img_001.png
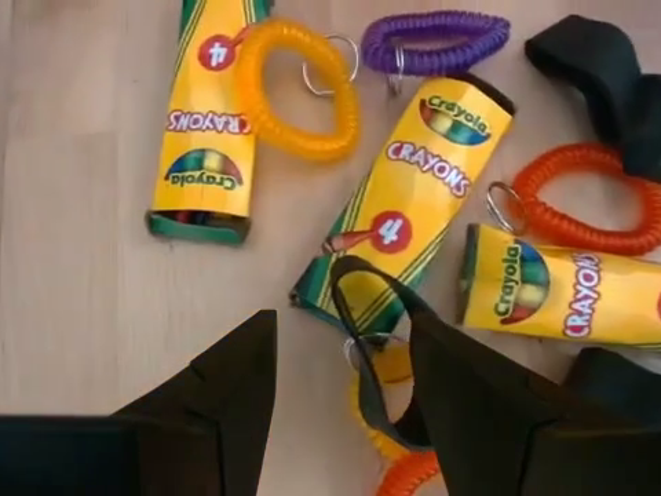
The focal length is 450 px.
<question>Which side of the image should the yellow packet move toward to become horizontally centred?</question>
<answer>left</answer>
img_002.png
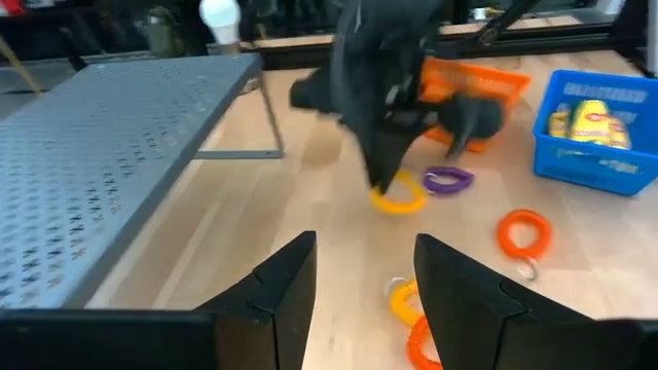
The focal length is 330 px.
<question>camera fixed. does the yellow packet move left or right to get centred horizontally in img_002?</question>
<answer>left</answer>
